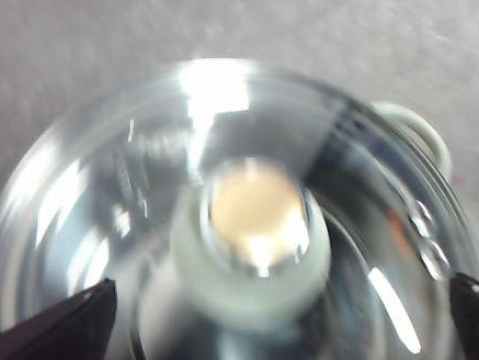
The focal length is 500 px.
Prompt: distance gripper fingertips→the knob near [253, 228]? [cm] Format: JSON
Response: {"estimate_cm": 7}

